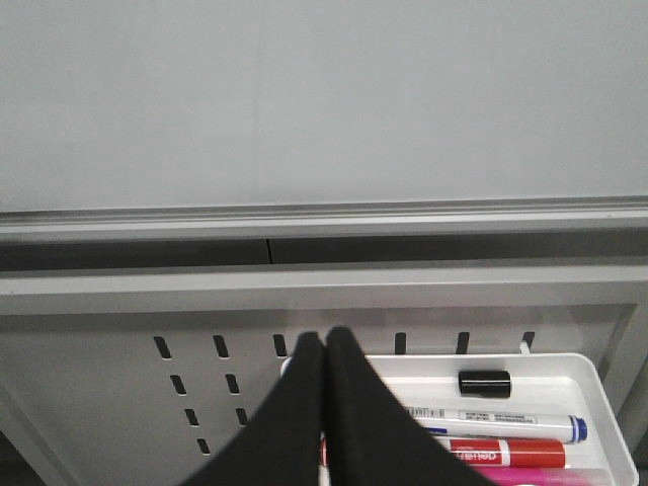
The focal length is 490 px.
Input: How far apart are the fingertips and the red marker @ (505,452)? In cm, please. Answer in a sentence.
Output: The red marker @ (505,452) is located 21.9 centimeters from the end effector's fingertips.
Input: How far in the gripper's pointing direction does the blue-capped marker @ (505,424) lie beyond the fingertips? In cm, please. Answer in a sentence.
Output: Measured along the approach axis, the fingertips are short of the blue-capped marker @ (505,424) by 14.1 centimeters.
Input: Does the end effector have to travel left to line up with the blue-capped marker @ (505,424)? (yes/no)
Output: No
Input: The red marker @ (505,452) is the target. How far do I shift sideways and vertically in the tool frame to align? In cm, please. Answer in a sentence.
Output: To center the red marker @ (505,452) on the tool axis, the gripper moves 10.3 centimeters right and 14.8 centimeters down.
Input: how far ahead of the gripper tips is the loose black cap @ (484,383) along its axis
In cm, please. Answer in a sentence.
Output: Measured along the approach axis, the fingertips are short of the loose black cap @ (484,383) by 17.1 centimeters.
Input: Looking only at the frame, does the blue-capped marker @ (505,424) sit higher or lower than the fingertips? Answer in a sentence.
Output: In the frame, the blue-capped marker @ (505,424) appears lower than the fingertips.
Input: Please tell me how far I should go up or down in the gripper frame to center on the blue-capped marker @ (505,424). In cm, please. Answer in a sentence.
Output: The up/down offset of the blue-capped marker @ (505,424) from the tool axis, in the gripper frame, is 14.3 centimeters down.
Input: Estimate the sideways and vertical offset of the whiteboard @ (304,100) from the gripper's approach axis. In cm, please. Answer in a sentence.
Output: To center the whiteboard @ (304,100) on the tool axis, the gripper moves 0.9 centimeters left and 4.8 centimeters up.
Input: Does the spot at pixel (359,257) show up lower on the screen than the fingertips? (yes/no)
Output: No.
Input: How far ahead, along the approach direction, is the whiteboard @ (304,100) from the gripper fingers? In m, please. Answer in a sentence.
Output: In the pointing direction, the distance still to close between the jaws and the whiteboard @ (304,100) is 0.133 meters.
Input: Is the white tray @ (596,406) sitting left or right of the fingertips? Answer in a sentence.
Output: The white tray @ (596,406) lies to the gripper's right.
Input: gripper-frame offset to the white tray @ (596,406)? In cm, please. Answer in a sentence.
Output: The fingertips will meet the white tray @ (596,406) after a gripper-frame move of 16.8 centimeters right, 13.8 centimeters down and 15.0 centimeters forward.
